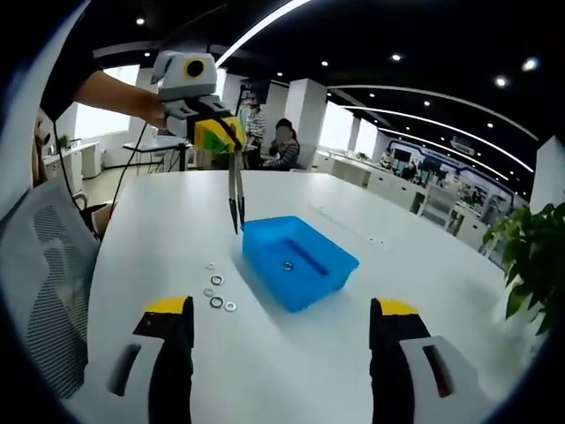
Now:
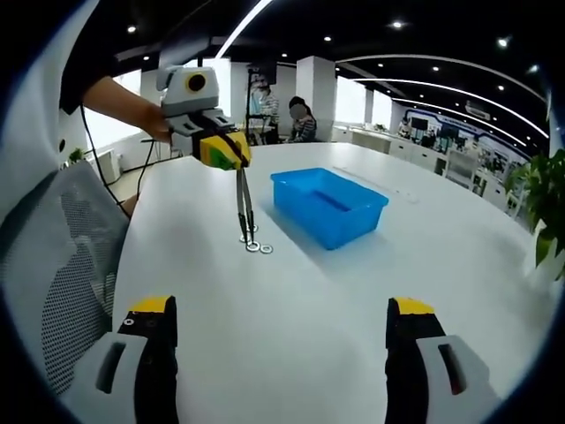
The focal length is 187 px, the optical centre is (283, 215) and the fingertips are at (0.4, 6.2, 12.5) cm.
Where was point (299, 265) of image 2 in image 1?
[261, 328]
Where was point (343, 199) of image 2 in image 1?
[314, 252]
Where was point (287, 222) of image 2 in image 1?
[253, 276]
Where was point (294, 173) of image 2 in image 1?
[266, 221]
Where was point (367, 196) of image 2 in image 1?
[338, 257]
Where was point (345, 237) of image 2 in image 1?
[310, 298]
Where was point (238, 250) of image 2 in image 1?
[202, 303]
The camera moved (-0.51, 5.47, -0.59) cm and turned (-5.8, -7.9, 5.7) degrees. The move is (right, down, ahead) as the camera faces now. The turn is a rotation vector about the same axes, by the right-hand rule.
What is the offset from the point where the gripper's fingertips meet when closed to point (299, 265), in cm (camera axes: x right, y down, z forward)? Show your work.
Match in image 1: (261, 328)
Lens distortion: too large to triangulate
Depth: about 20.7 cm
Right of the camera: about 1.9 cm
Down from the camera: about 5.7 cm
From the fingertips = (right, down, depth) - fingertips = (1.9, 5.7, 20.7) - (0.4, 6.2, 12.5) = (1.5, -0.5, 8.2) cm
Between the fingers? no
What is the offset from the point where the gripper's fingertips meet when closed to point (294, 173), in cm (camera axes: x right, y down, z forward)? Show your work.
Match in image 1: (266, 221)
Lens distortion: small
Without the rotation = (266, 221) rotated by (5.8, 7.9, -5.7) degrees = (292, 202)
Parallax in y = 202 - 173 = 29 px
Pixels from centre = 202 - 215 = -13 px
Depth = (focal length * move down - pixels from centre * move ahead) / parallax = (187 * 5.47 - (-13) * (-0.59)) / 29 = (1022.89 - 7.67) / 29 = 1015.22 / 29 = 35.0 cm
Right of the camera: about 2.1 cm
Down from the camera: about -8.0 cm
From the fingertips = (right, down, depth) - fingertips = (2.1, -8.0, 35.0) - (0.4, 6.2, 12.5) = (1.7, -14.2, 22.5) cm
Between the fingers? no
